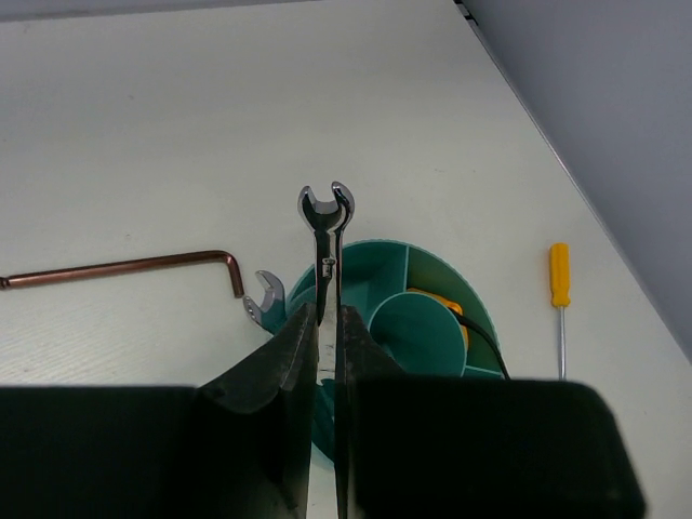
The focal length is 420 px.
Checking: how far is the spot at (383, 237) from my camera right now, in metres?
0.389m
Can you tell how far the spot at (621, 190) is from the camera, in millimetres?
513mm
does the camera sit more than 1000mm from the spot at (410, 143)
no
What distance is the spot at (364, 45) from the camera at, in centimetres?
47.3cm
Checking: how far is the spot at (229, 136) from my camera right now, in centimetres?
37.5cm
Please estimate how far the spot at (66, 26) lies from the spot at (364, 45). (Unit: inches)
11.4in
